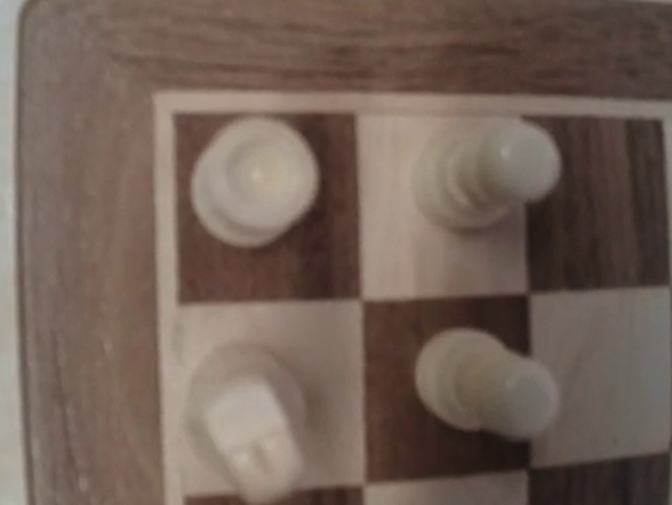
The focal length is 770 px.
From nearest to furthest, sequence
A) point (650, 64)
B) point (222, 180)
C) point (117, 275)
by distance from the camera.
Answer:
point (222, 180), point (117, 275), point (650, 64)

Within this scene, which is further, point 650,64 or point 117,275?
point 650,64

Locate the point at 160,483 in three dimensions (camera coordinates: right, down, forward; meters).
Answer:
(-0.028, 0.037, 0.119)

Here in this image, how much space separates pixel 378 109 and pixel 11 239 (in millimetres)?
72

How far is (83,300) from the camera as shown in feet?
0.38

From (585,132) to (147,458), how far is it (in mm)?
94

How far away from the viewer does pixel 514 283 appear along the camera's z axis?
0.432 feet

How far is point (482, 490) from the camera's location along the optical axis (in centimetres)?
13.0

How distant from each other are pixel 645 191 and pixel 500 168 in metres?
0.05

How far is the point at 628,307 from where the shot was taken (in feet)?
0.45

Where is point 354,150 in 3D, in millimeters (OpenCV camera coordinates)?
(3, -17, 126)

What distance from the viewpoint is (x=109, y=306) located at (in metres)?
0.12

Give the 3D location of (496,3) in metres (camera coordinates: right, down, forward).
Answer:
(0.029, -0.044, 0.132)

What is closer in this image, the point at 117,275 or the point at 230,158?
the point at 230,158

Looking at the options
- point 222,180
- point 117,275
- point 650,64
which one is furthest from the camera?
point 650,64

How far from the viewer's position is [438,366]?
0.12 metres

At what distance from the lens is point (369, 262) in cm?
12.6

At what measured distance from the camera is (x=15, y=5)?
0.14 m

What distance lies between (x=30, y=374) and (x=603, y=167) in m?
0.10

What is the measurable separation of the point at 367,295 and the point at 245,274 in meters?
0.02

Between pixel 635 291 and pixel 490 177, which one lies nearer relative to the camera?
pixel 490 177

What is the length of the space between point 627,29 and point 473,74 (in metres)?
0.03

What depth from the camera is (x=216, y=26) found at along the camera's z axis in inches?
4.79
